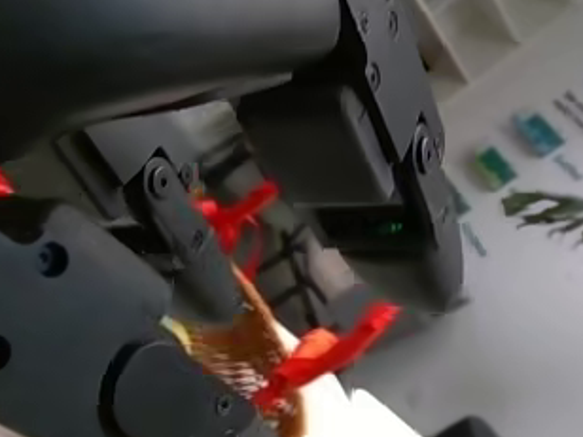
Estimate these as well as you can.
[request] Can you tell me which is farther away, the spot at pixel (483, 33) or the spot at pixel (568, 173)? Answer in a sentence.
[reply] It's the spot at pixel (483, 33).
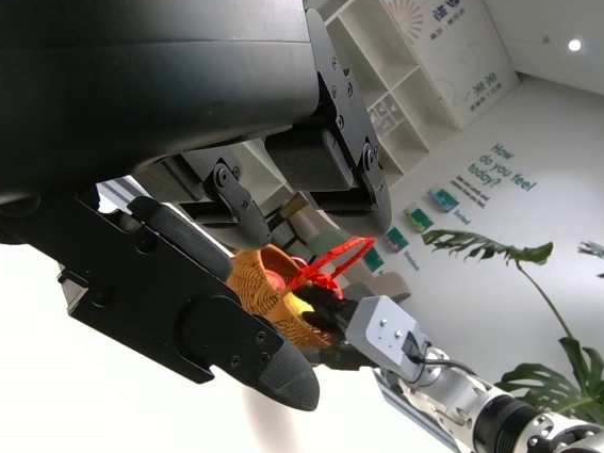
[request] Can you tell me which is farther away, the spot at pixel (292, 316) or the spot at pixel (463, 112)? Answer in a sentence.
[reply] It's the spot at pixel (463, 112).
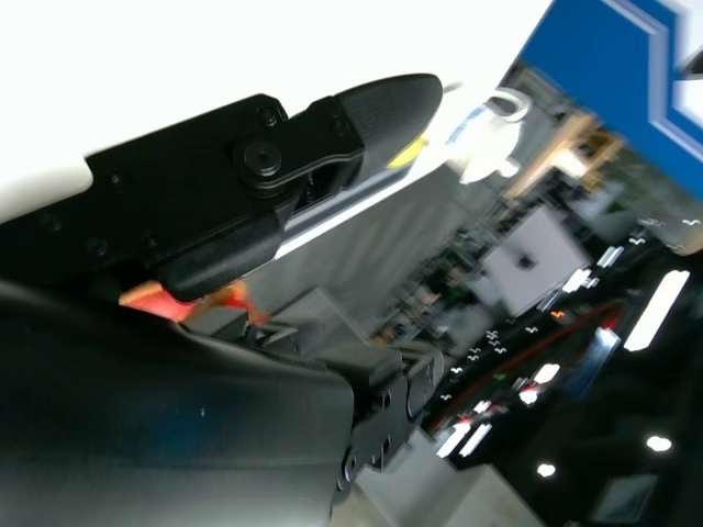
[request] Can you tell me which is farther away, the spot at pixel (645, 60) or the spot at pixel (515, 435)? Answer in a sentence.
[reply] It's the spot at pixel (515, 435).
